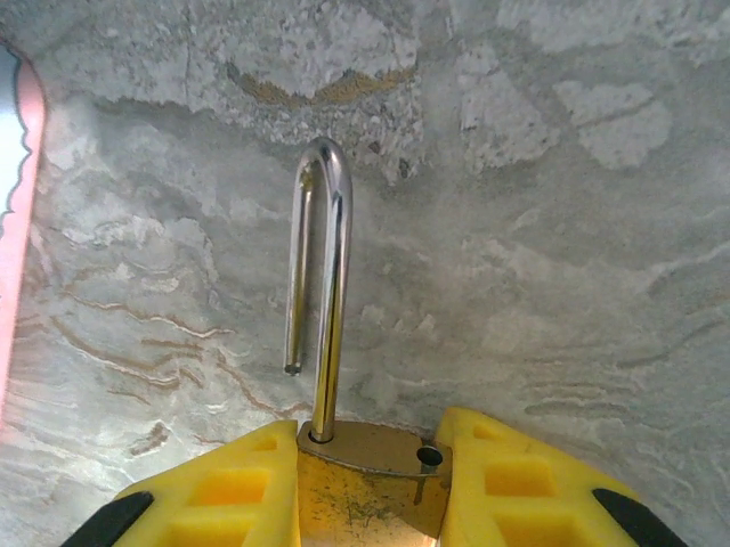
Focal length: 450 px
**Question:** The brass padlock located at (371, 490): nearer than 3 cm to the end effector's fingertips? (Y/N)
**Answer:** Y.

